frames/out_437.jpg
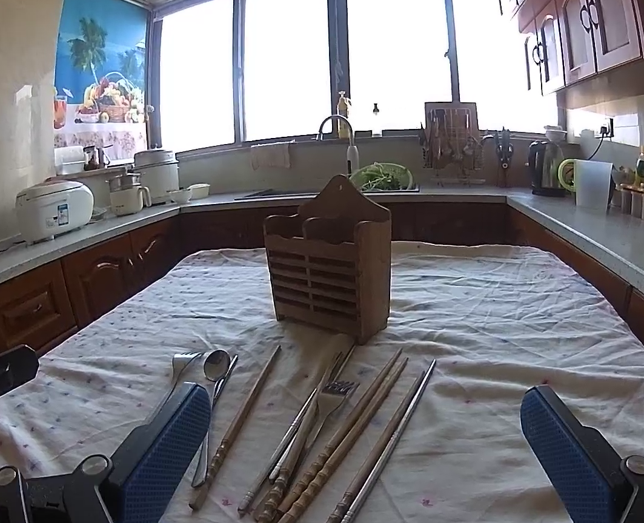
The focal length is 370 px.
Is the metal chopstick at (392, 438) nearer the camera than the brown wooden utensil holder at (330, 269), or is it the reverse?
the metal chopstick

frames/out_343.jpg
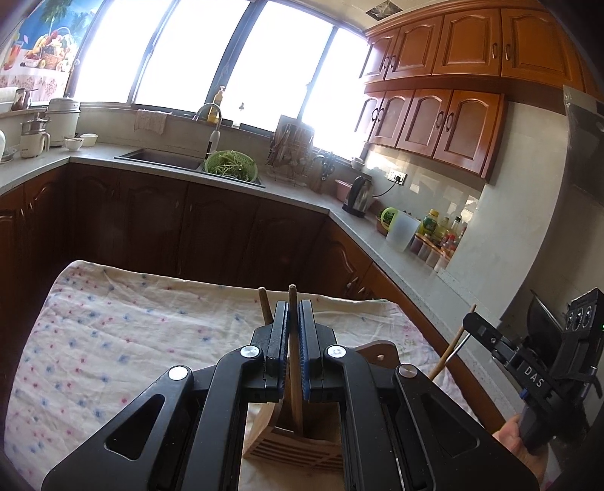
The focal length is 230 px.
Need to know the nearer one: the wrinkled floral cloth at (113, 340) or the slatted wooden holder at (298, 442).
the slatted wooden holder

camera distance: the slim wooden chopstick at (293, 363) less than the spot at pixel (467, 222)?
yes

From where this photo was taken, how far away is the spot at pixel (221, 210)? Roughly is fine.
around 1.07 m

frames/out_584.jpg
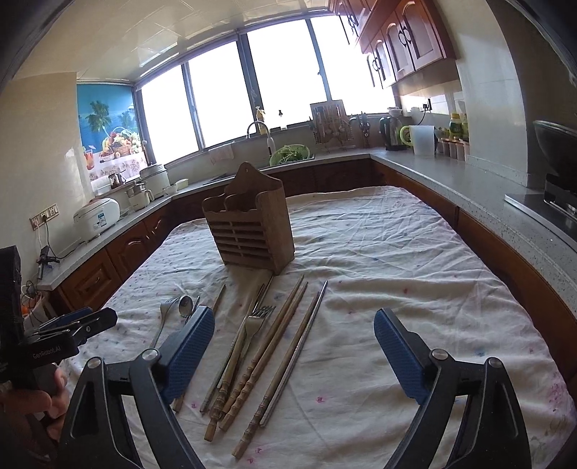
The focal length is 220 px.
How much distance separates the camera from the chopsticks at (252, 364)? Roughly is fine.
around 0.22 m

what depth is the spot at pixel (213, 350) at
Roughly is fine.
around 0.25 m

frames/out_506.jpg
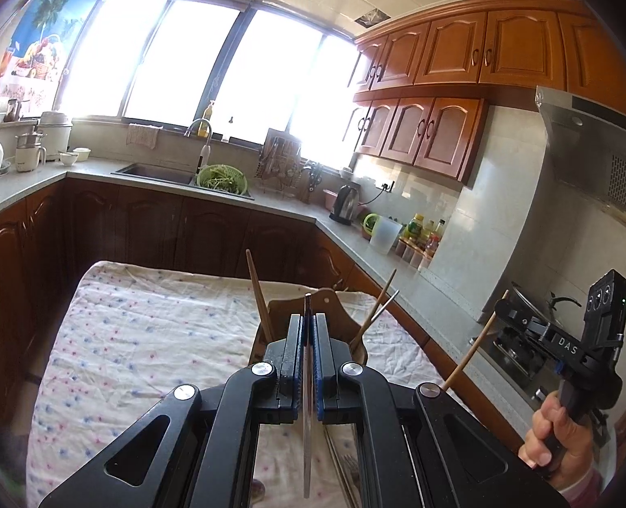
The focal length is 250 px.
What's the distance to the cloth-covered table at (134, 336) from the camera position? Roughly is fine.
around 0.33 m

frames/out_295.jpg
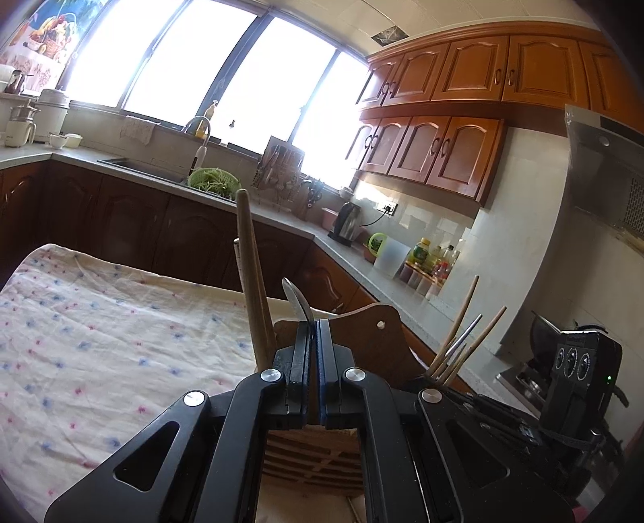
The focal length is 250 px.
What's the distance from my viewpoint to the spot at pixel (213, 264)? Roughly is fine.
around 1.11 m

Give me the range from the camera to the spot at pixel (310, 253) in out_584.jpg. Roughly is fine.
around 0.41 m

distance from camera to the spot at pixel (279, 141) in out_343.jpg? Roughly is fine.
around 1.33 m

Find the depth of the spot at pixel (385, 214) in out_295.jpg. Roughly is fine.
around 1.65 m

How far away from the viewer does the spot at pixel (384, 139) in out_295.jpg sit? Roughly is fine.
around 1.40 m

